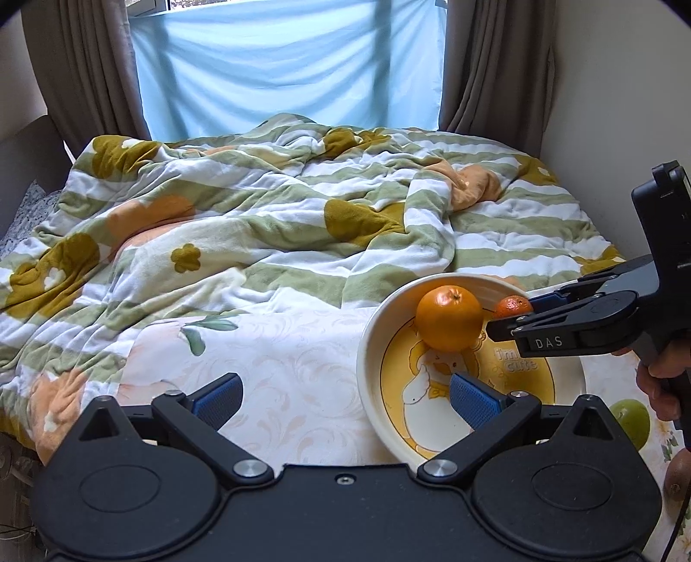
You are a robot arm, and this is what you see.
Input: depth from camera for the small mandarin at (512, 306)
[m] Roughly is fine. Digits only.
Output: 0.24
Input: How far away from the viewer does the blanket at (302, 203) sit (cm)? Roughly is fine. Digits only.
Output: 66
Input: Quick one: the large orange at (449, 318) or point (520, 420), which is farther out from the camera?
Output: large orange at (449, 318)
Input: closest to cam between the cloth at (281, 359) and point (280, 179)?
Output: cloth at (281, 359)
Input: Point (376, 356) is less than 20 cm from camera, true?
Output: no
